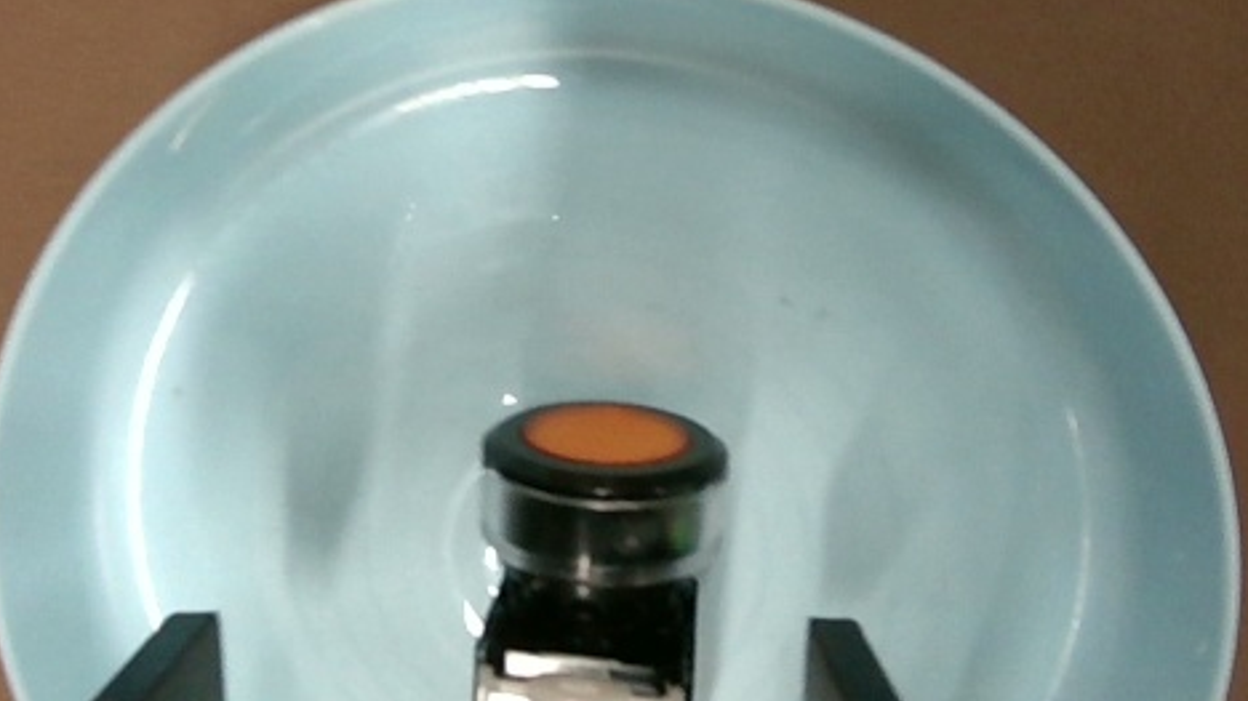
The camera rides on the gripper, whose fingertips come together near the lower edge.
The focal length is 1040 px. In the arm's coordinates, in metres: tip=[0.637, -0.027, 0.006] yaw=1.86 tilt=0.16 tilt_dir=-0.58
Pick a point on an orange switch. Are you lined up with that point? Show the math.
Orange switch: pixel (585, 678)
Going straight down, the gripper lands at: (514, 679)
Error right in the picture ≈ 0.014 m
Error up in the picture ≈ 0.017 m
Picture right, in the arm's axes = (cos(yaw), sin(yaw)) = (cos(1.86), sin(1.86)) = (-0.285, 0.958)
Picture up, in the arm's axes = (-sin(yaw), cos(yaw)) = (-0.958, -0.285)
Move = error right × picture right + error up × picture up = 0.014 × (-0.285, 0.958) + 0.017 × (-0.958, -0.285) = (-0.020, 0.009) m
New position = tip + move = (0.637, -0.027) + (-0.020, 0.009) = (0.617, -0.018) m
Length of the move = √((-0.020)² + 0.009²) = 0.022 m
Lined up (within 0.02 m)? 0.022 ≥ 0.02, so no
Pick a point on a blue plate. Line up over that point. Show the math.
Blue plate: pixel (252, 331)
Going straight down, the gripper lands at: (514, 679)
Error right in the picture ≈ -0.040 m
Error up in the picture ≈ 0.056 m
Picture right, in the arm's axes = (cos(yaw), sin(yaw)) = (cos(1.86), sin(1.86)) = (-0.285, 0.958)
Picture up, in the arm's axes = (-sin(yaw), cos(yaw)) = (-0.958, -0.285)
Move = error right × picture right + error up × picture up = -0.040 × (-0.285, 0.958) + 0.056 × (-0.958, -0.285) = (-0.042, -0.054) m
New position = tip + move = (0.637, -0.027) + (-0.042, -0.054) = (0.595, -0.081) m
Length of the move = √((-0.042)² + (-0.054)²) = 0.068 m
Lined up before moving (within 0.02 m)? 0.068 ≥ 0.02, so no
